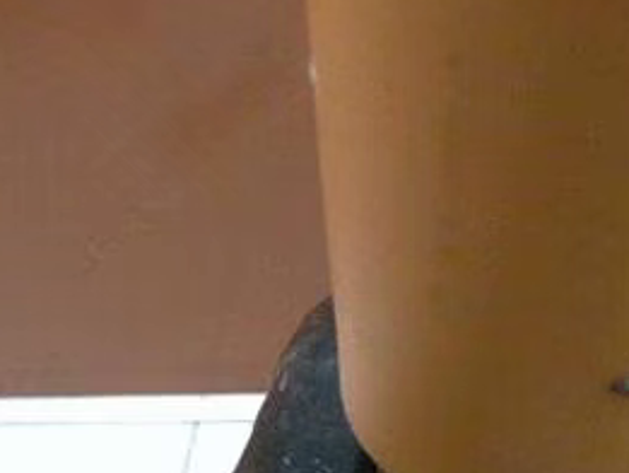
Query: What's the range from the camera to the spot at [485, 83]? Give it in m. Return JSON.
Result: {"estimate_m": 0.052}
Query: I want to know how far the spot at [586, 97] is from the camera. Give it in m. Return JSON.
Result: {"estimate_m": 0.051}
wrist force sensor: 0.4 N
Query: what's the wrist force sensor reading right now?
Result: 0.4 N
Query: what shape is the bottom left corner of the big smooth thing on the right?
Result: rounded, curving inward
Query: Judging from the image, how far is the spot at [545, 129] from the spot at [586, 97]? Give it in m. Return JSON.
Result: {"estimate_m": 0.003}
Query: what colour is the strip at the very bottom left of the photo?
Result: white
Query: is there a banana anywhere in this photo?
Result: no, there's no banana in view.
